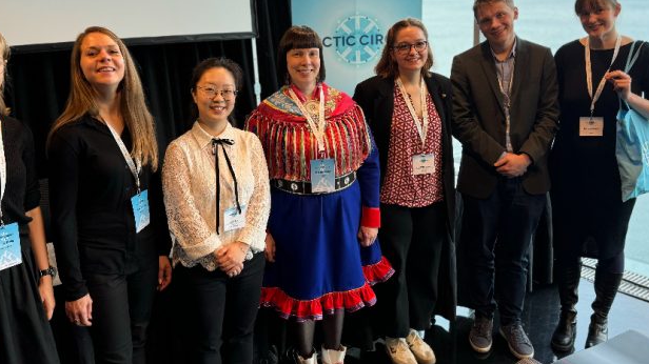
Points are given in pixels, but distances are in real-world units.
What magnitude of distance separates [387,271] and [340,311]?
27cm

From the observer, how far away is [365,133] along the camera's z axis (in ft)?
7.58

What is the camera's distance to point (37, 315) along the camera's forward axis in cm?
170

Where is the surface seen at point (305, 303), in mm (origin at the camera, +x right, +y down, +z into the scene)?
(-79, 481, 2299)

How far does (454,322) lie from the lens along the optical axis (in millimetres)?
3177

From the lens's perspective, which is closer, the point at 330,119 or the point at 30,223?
the point at 30,223

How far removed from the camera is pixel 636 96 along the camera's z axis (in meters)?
2.49

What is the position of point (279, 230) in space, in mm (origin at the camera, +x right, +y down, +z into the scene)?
(-177, 192, 2261)

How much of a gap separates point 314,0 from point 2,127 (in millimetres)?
2509

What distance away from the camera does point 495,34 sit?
247 centimetres

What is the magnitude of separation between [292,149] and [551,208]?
1479 millimetres

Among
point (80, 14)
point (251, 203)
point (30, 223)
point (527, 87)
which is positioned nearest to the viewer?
point (30, 223)

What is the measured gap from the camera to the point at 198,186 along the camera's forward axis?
6.46 feet

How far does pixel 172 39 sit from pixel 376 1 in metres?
1.35

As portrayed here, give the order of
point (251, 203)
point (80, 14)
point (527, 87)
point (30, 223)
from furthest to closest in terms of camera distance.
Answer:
1. point (80, 14)
2. point (527, 87)
3. point (251, 203)
4. point (30, 223)

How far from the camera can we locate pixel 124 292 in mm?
1927

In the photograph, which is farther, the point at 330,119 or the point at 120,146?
the point at 330,119

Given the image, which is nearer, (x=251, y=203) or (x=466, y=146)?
(x=251, y=203)

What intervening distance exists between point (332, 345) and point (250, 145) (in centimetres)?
97

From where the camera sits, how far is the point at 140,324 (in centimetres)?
204

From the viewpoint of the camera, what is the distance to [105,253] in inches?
72.8

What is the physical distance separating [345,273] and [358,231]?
191 mm

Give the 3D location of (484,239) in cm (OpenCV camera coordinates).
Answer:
(74, 26, 271)
